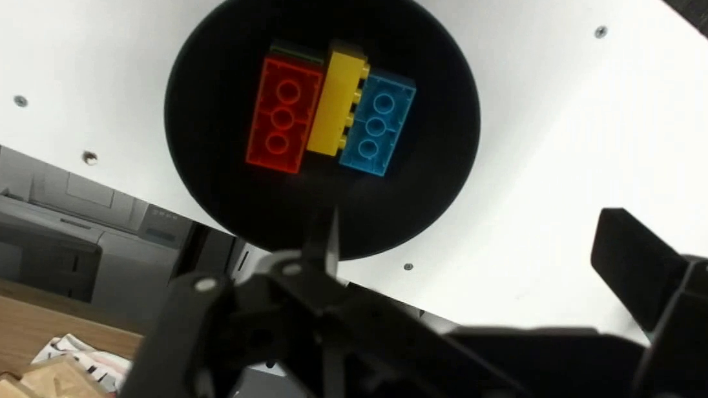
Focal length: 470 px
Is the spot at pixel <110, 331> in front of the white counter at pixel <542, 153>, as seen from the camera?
No

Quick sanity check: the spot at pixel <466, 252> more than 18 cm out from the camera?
Yes

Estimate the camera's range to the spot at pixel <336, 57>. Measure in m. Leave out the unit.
0.267

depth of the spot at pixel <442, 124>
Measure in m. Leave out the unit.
0.294

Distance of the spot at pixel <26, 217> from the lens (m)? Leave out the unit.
1.010

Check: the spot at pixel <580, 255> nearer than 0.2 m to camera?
No

